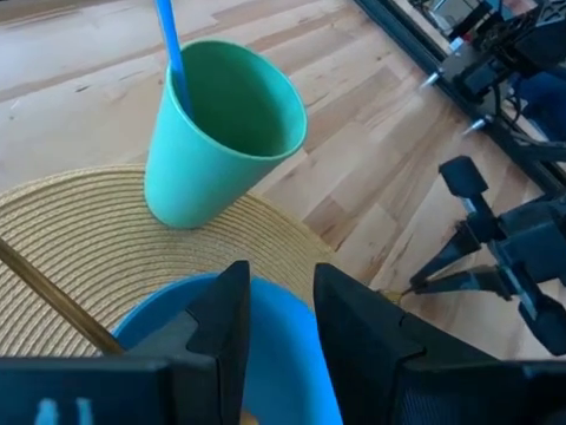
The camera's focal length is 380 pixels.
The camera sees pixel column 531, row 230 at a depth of 32.1 cm.
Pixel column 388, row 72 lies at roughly 62.8 cm from the camera.
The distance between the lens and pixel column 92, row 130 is 30.9 cm.
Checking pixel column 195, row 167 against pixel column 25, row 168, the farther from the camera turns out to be pixel column 25, row 168.
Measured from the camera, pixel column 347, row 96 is 53.1 cm away.
